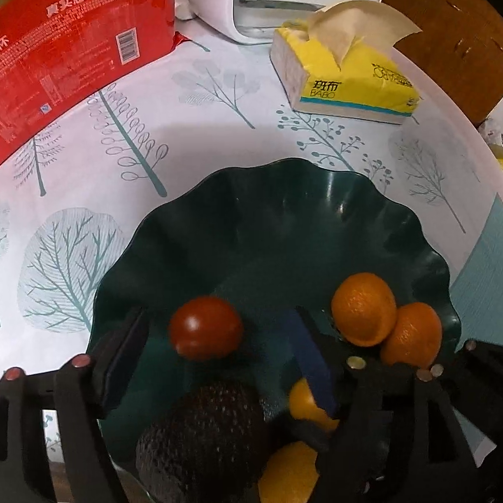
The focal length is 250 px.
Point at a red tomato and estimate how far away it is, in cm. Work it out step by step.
Position in the image: (204, 331)
Opposite edges: (168, 333), (242, 322)
Apparent span = sqrt((242 - 168)**2 + (333 - 322)**2) = 75 px
Physical span ~ 3.6 cm
Distance from the camera = focal length * physical span / apparent span = 250 * 3.6 / 75 = 12.0 cm
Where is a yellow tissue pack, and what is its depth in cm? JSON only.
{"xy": [345, 78], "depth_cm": 15.2}
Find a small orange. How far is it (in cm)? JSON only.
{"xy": [303, 399], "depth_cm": 9.8}
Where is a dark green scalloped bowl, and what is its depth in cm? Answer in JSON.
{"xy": [299, 214], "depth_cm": 15.0}
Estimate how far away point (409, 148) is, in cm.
18.8
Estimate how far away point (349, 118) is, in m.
0.196
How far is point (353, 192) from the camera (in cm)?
14.4
